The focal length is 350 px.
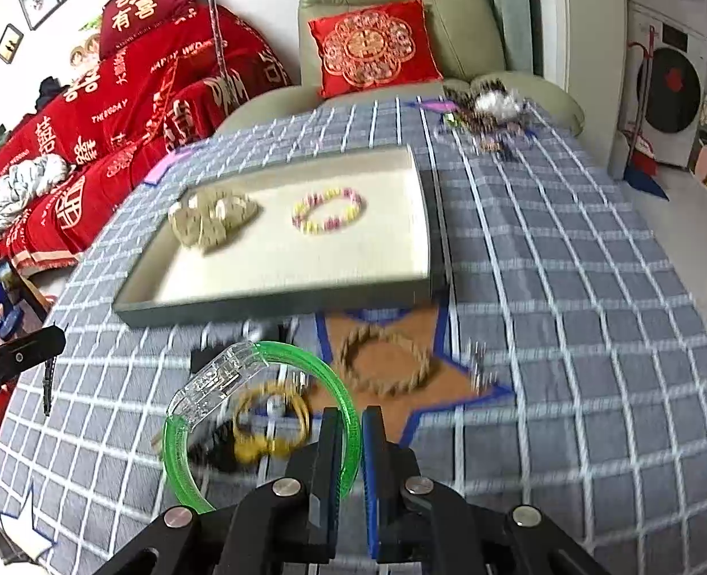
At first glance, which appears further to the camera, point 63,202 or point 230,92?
point 63,202

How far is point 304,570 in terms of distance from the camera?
0.479 feet

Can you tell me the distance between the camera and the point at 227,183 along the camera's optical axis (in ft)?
1.37

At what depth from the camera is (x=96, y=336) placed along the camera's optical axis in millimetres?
312

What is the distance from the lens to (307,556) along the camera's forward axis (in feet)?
0.18

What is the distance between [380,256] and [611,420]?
0.22m

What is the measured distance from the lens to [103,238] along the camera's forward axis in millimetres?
473

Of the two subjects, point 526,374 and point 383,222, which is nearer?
point 526,374

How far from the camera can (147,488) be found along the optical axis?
7.48 inches

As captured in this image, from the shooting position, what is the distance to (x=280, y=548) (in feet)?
0.18

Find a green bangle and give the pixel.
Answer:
[255, 397]

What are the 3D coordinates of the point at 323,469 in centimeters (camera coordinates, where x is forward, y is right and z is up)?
(7.6, -0.7, -4.3)

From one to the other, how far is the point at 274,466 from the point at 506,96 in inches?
21.16

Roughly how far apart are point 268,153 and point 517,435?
50.3 cm

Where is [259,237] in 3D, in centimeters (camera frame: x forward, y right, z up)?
(35.1, -9.6, 5.3)

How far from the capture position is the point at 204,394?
130 mm

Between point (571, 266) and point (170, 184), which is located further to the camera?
point (170, 184)

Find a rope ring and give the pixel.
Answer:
(387, 366)

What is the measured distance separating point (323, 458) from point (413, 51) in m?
1.23
